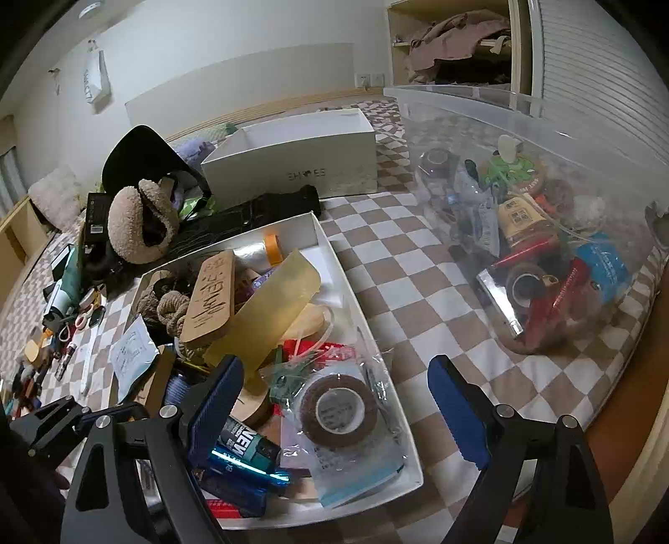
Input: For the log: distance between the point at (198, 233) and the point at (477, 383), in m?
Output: roughly 0.436 metres
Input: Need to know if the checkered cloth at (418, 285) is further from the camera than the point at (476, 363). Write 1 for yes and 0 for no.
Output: 1
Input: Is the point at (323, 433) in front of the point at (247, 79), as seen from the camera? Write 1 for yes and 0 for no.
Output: 1
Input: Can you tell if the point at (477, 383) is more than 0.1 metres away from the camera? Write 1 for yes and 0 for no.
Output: 1
